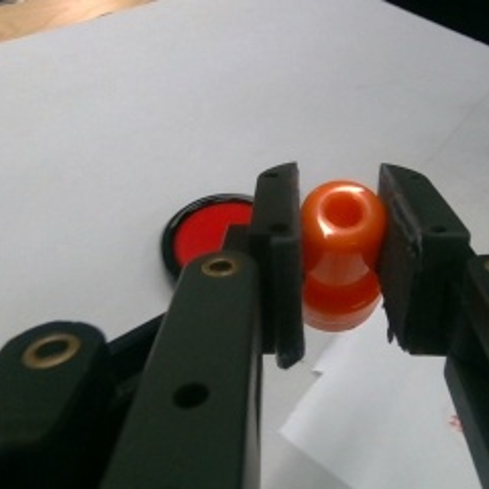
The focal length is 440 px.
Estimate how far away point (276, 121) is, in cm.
30.9
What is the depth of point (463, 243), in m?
0.081
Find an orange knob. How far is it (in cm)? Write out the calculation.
Pixel: (341, 208)
Endpoints: (343, 182), (343, 329)
Size in the image = 329 - 182 = 147 px
Physical size ≈ 3.6 cm
Distance from the camera = focal length * physical size / size in the image = 440 * 3.6 / 147 = 10.8 cm
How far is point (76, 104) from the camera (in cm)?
28.2
